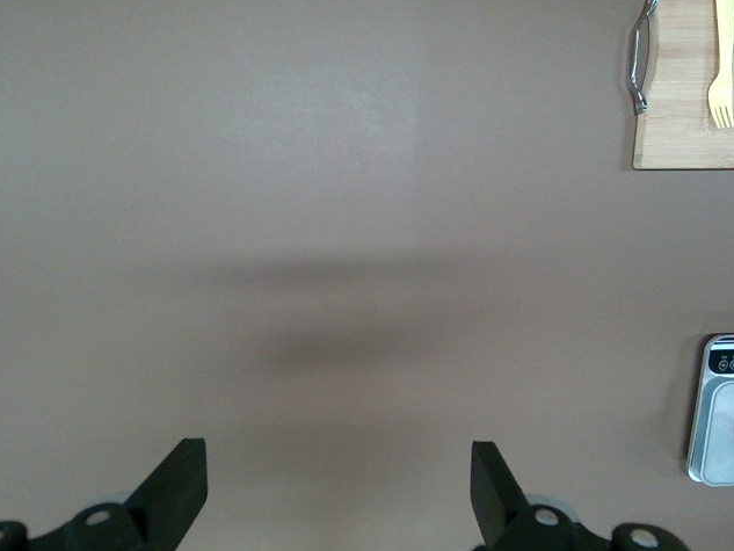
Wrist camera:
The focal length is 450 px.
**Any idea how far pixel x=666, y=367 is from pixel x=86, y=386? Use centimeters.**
Around 71.3 centimeters, point to point.

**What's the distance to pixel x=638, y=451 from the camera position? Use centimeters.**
About 58.8 centimeters from the camera.

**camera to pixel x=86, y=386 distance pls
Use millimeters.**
Its depth is about 524 millimeters.

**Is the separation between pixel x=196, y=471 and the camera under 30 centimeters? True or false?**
True

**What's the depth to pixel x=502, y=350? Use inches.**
Roughly 21.5 inches from the viewpoint.

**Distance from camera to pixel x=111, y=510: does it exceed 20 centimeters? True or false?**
False

